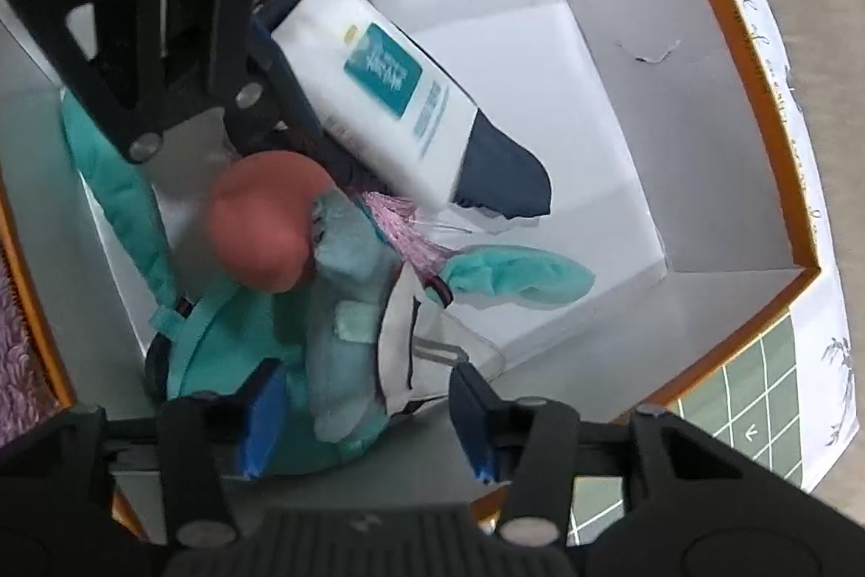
The breadth of the teal plush at (490, 271) is about 0.023 meters.
